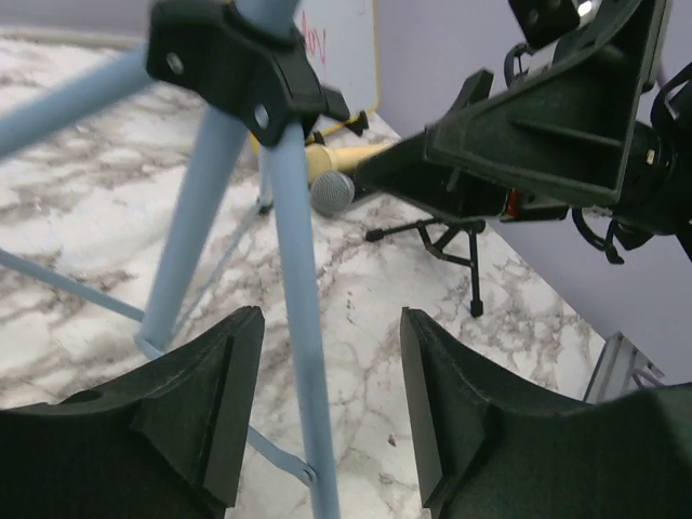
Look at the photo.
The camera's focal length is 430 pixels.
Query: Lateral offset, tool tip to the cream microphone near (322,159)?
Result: 2.6 cm left
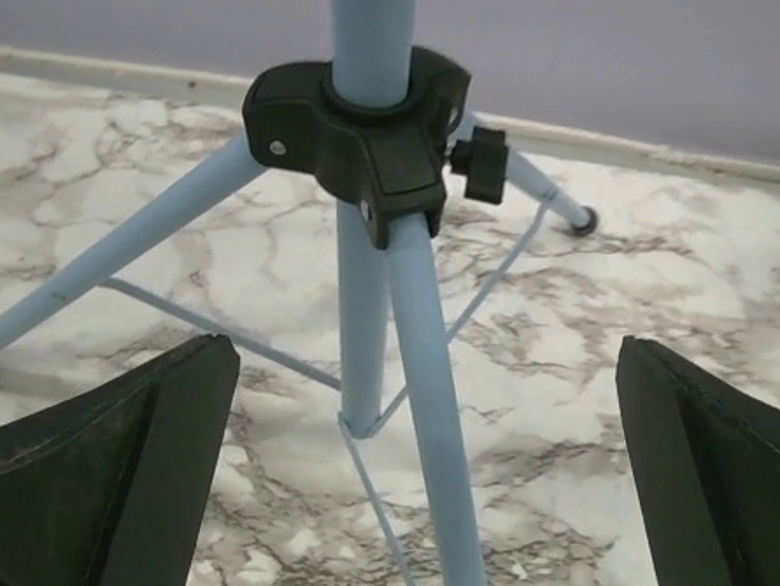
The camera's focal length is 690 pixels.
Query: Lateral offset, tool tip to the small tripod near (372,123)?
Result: 1.3 cm left
